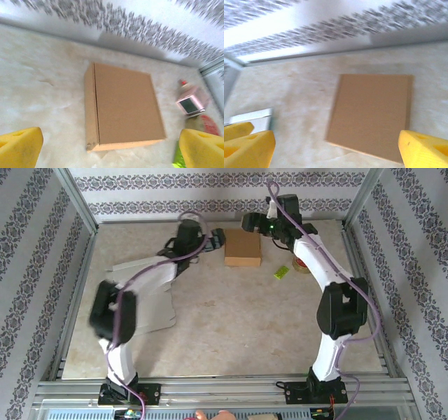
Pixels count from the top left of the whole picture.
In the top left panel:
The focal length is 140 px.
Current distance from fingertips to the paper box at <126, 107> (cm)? 16.7cm.
